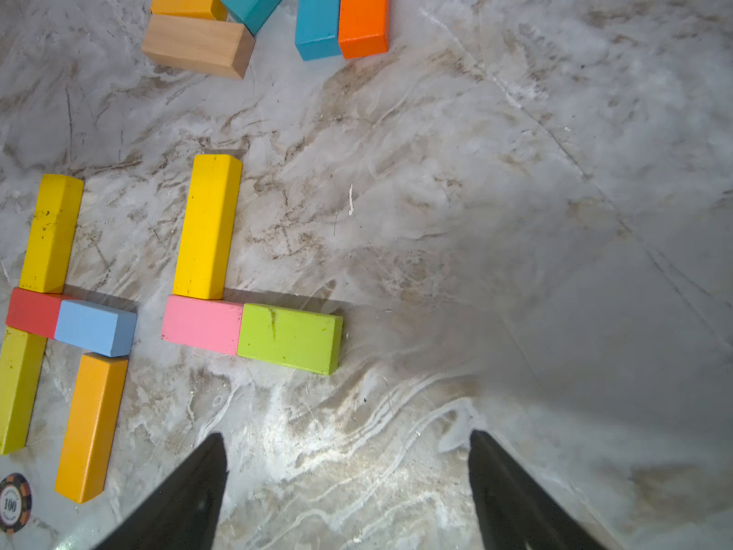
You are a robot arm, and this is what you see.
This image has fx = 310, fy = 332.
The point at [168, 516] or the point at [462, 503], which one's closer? It looks like the point at [168, 516] is nearer.
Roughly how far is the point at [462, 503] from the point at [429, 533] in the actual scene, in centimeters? Just about 2.3 cm.
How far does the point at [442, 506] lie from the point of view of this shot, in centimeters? It's roughly 16.2 cm from the lens.
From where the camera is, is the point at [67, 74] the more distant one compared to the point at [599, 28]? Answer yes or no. Yes.
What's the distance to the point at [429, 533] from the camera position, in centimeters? Roughly 16.2 cm from the viewpoint.
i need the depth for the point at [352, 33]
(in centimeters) Approximately 18.5 cm.
